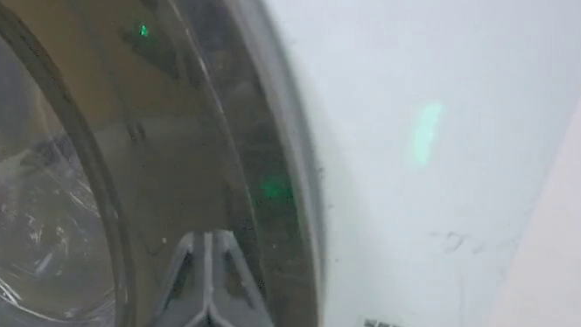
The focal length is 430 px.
The scene depth at the spot at x=402, y=106 is 15.8 cm.
Checking the spot at x=555, y=298 against the spot at x=345, y=208, the one with less depth is the spot at x=345, y=208.
Judging by eye, the spot at x=544, y=260 is 70.5 cm from the camera.
